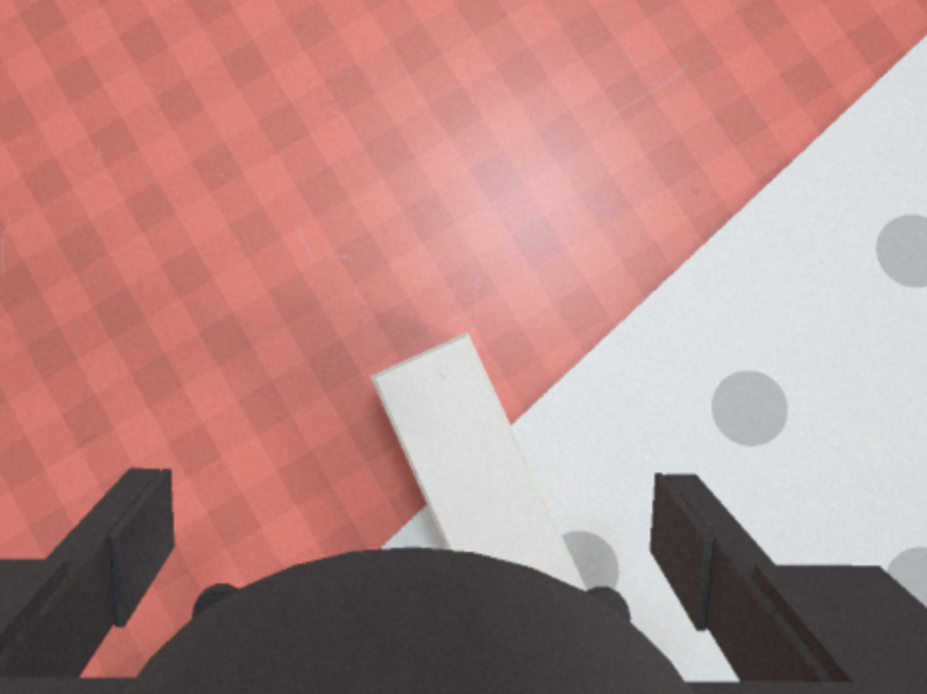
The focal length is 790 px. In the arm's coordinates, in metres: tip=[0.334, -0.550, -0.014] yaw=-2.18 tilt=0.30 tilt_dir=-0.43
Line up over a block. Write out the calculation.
Block: pixel (471, 459)
Going straight down, the gripper lands at: (423, 483)
Error right in the picture ≈ 0.011 m
Error up in the picture ≈ 0.005 m
Picture right, in the arm's axes = (cos(yaw), sin(yaw)) = (cos(-2.18), sin(-2.18)) = (-0.572, -0.820)
Picture up, in the arm's axes = (-sin(yaw), cos(yaw)) = (0.820, -0.572)
Move = error right × picture right + error up × picture up = 0.011 × (-0.572, -0.820) + 0.005 × (0.820, -0.572) = (-0.002, -0.012) m
New position = tip + move = (0.334, -0.550) + (-0.002, -0.012) = (0.332, -0.562) m
Length of the move = √((-0.002)² + (-0.012)²) = 0.012 m
Already lined up (within 0.02 m)? 0.012 < 0.02, so yes
